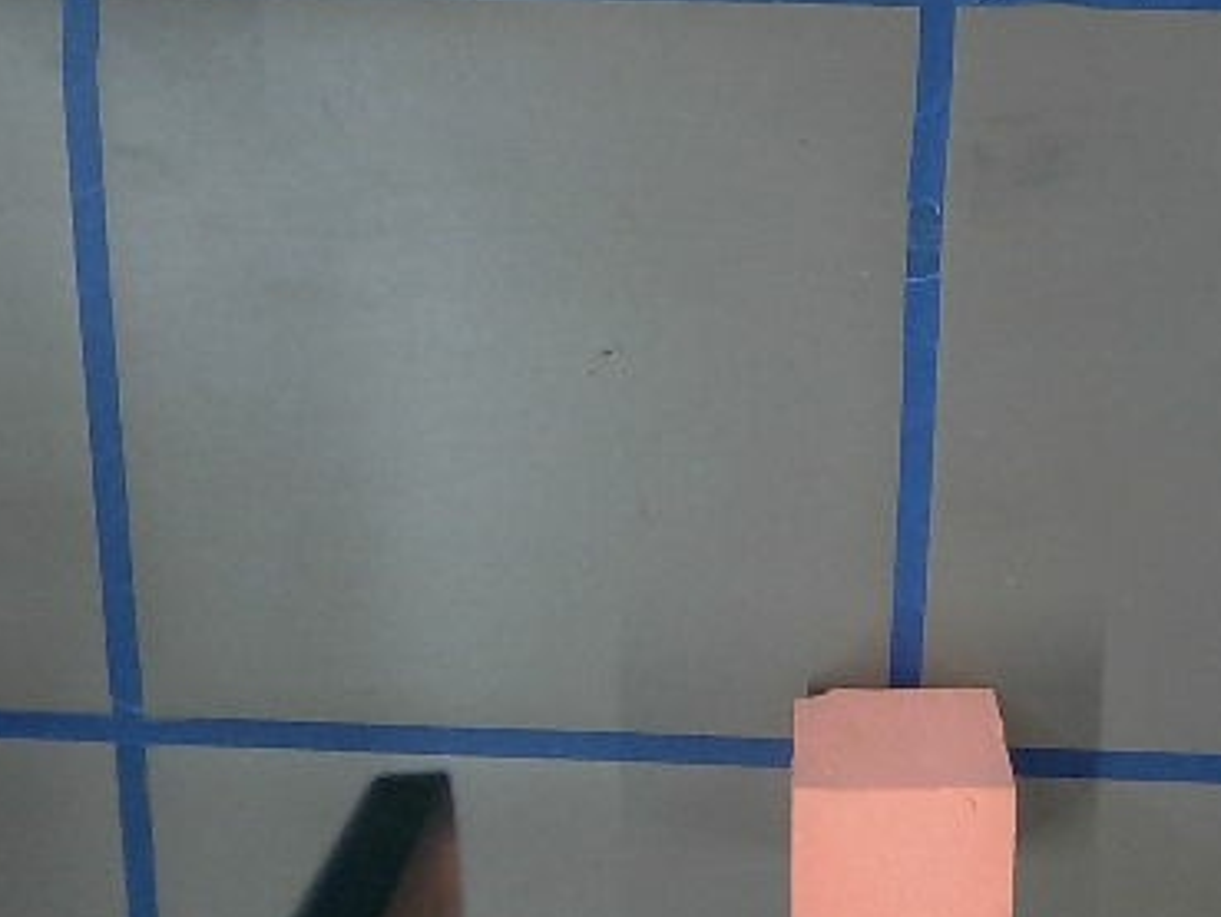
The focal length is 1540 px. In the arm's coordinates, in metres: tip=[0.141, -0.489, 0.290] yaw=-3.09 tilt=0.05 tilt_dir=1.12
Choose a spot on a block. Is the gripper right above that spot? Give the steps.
Block: pixel (901, 772)
Spot straight below the gripper: (872, 304)
Offset right in the image ≈ 0.005 m
Offset up in the image ≈ -0.121 m
Image right, in the arm's axes = (cos(yaw), sin(yaw)) = (cos(-3.09), sin(-3.09)) = (-0.999, -0.052)
Image up, in the arm's axes = (-sin(yaw), cos(yaw)) = (0.052, -0.999)
Move = offset right × image right + offset up × image up = 0.005 × (-0.999, -0.052) + (-0.121) × (0.052, -0.999) = (-0.011, 0.121) m
New position = tip + move = (0.141, -0.489) + (-0.011, 0.121) = (0.130, -0.368) m
Distance to move = √((-0.011)² + 0.121²) = 0.121 m
Lined up (within 0.02 m)? 0.121 ≥ 0.02, so no
